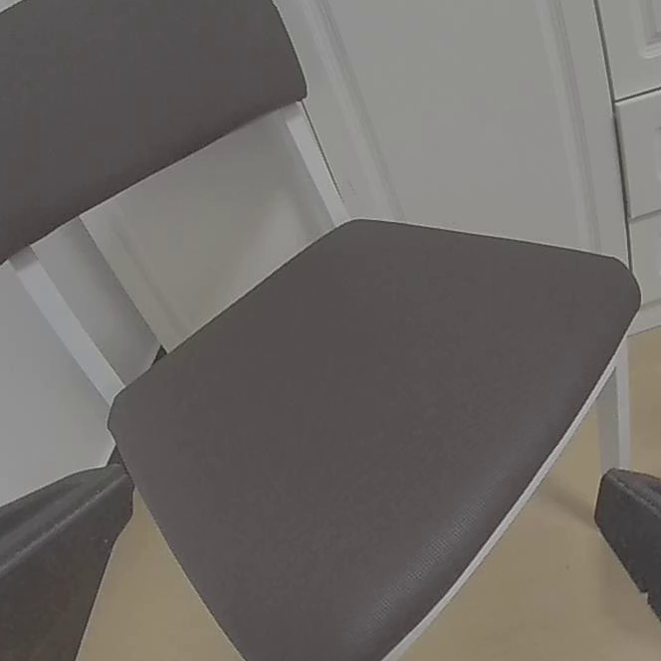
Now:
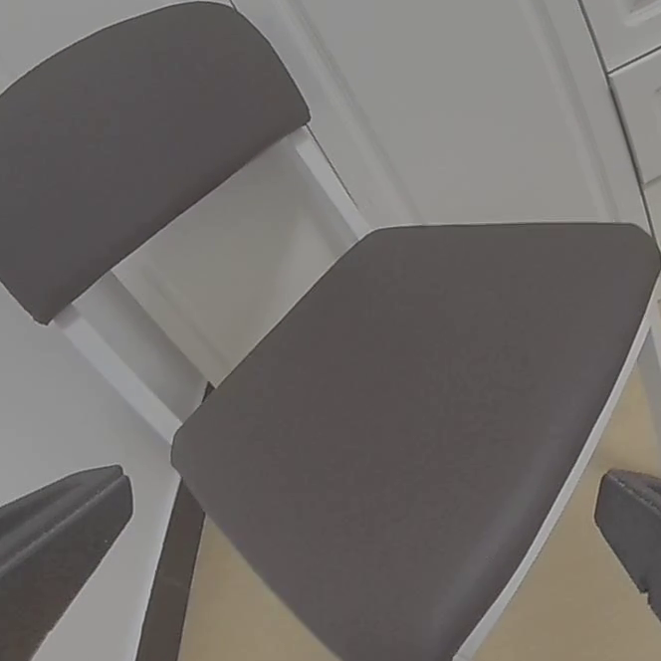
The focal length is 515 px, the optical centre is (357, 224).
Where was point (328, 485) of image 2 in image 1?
[264, 474]
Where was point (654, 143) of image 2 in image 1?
[648, 180]
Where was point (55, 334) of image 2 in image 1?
[9, 278]
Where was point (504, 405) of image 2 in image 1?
[459, 420]
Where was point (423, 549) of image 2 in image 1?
[354, 557]
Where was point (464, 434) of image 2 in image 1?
[414, 443]
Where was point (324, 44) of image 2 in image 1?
[333, 22]
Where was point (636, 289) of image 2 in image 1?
[612, 320]
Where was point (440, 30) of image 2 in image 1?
[454, 28]
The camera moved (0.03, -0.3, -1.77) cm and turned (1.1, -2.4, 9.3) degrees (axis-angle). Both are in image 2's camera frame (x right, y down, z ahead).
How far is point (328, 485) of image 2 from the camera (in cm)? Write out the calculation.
In image 1: (264, 474)
Lens distortion: too large to triangulate
Depth by eye ≈ 33.9 cm
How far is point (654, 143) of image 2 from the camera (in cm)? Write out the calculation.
In image 1: (648, 180)
Lens distortion: too large to triangulate
Depth by eye ≈ 69.2 cm
